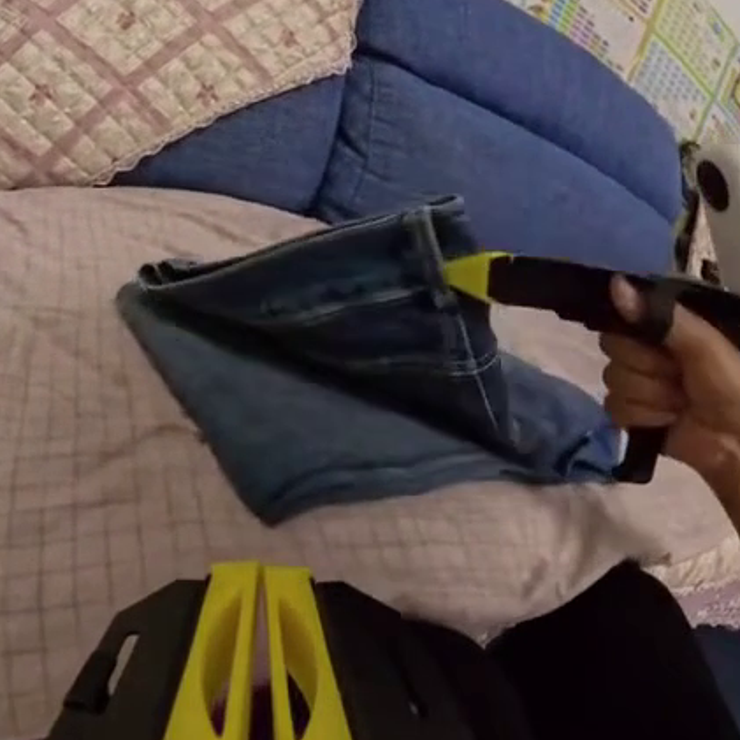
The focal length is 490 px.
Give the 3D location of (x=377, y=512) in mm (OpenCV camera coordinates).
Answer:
(8, 119, 412)

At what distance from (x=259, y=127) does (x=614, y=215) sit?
1067 mm

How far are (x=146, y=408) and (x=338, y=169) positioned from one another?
875 mm

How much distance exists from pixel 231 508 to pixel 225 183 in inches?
32.66

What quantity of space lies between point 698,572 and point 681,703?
44.0 cm

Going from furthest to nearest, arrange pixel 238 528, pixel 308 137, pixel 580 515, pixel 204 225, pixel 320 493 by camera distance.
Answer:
pixel 308 137, pixel 204 225, pixel 580 515, pixel 320 493, pixel 238 528

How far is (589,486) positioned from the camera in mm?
625

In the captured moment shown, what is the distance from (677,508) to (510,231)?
0.787 metres

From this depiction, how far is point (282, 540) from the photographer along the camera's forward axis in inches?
13.40

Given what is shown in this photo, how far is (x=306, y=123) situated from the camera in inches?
40.57

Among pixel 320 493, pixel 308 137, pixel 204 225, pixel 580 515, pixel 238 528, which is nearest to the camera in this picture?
pixel 238 528

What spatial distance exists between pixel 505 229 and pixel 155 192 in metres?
0.821

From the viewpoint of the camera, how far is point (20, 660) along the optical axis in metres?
0.206

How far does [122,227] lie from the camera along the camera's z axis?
74.4 cm

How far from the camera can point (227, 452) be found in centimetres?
38.8

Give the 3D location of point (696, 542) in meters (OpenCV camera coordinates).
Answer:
(0.569, 0.233, 0.731)

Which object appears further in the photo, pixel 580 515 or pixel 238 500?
pixel 580 515

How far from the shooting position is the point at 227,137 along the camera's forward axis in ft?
3.076

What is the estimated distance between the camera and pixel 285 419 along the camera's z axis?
1.406 feet

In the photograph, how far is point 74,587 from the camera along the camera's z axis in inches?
9.91

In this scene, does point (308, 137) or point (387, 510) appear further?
point (308, 137)

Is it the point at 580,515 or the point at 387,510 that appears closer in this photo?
the point at 387,510

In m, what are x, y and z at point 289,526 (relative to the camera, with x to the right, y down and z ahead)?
(-0.060, 0.115, 0.355)
